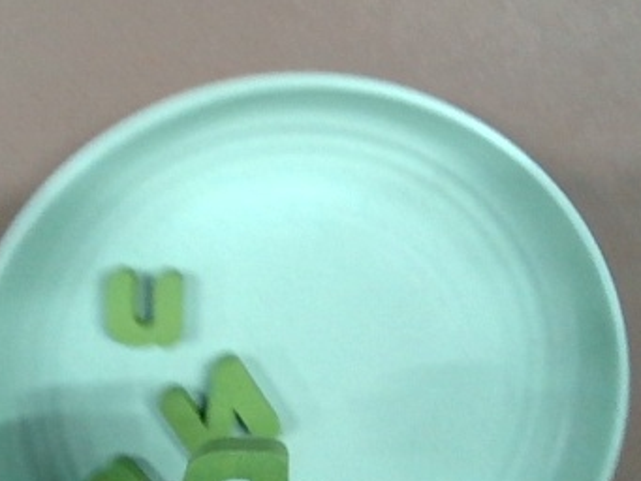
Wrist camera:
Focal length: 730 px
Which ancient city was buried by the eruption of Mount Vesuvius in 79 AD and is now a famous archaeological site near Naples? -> The city was Pompeii.
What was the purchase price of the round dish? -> The photo cannot show that.
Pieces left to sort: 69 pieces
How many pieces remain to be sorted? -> There are 69 pieces left to sort.
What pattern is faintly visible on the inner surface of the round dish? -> Faint concentric rings.
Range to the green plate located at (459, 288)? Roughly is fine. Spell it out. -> twenty-three centimetres
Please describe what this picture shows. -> The picture shows several green letter-shaped pieces lying on a pale green round plate, which rests on a brownish surface.
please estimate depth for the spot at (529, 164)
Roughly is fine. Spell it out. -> twenty-one centimetres
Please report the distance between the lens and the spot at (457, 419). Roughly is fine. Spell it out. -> twenty-four centimetres
